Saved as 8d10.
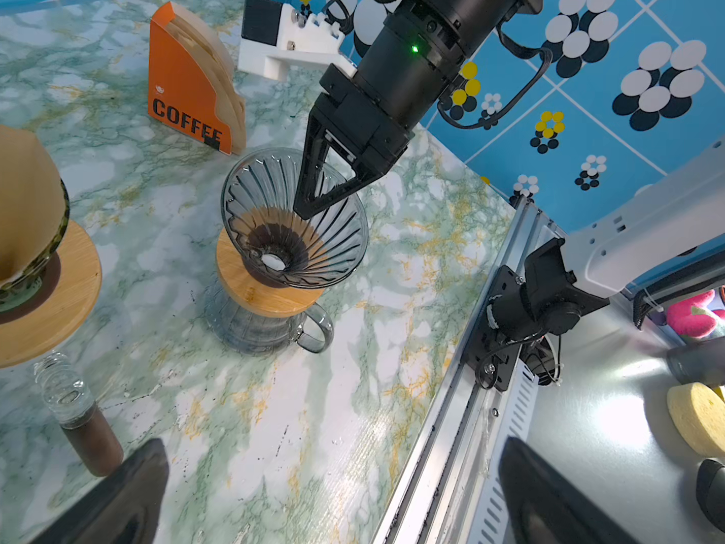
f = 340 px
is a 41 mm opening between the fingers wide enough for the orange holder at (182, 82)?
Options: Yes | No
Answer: No
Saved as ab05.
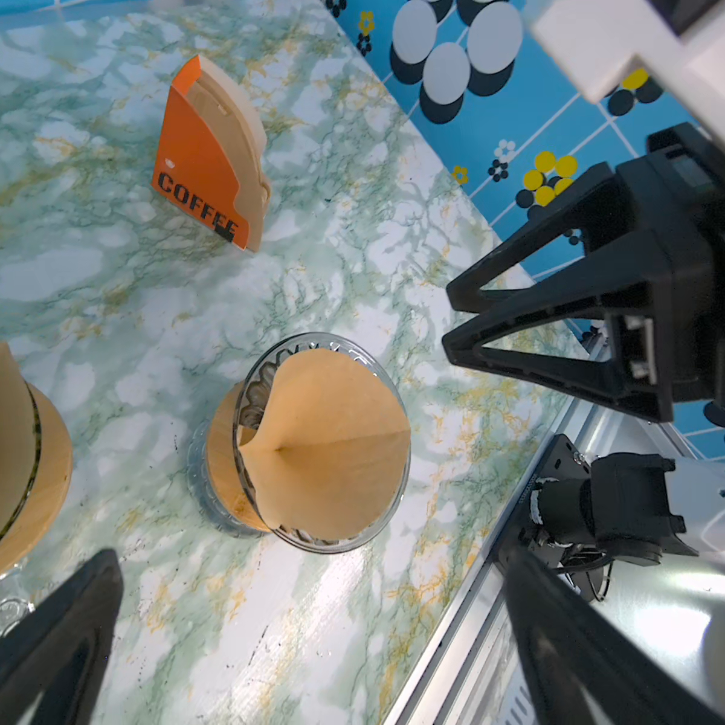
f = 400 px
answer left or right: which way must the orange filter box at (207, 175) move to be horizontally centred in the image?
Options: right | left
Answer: right
